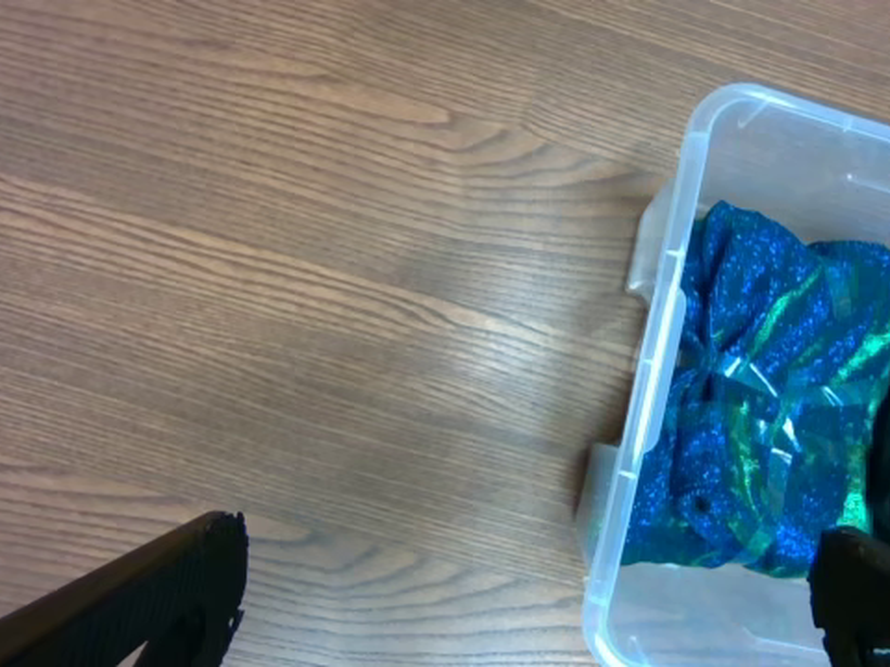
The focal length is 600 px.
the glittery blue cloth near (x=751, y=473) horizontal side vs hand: right
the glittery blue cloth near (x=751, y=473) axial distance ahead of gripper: 7.5 in
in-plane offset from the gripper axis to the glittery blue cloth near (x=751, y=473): right by 4.7 in and down by 5.5 in
